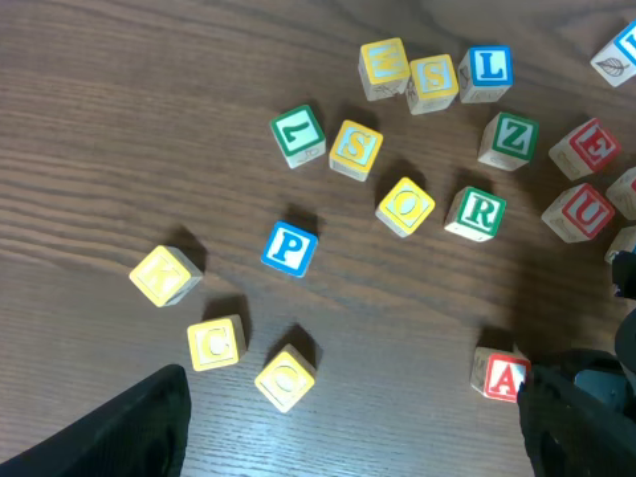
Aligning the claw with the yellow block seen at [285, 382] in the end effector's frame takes 43 mm to the left and 137 mm down.
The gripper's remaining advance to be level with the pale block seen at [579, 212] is 210 mm.
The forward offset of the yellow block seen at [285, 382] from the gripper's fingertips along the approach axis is 142 mm.
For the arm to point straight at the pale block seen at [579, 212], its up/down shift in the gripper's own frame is 44 mm down.
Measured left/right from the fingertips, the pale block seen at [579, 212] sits 162 mm to the right.
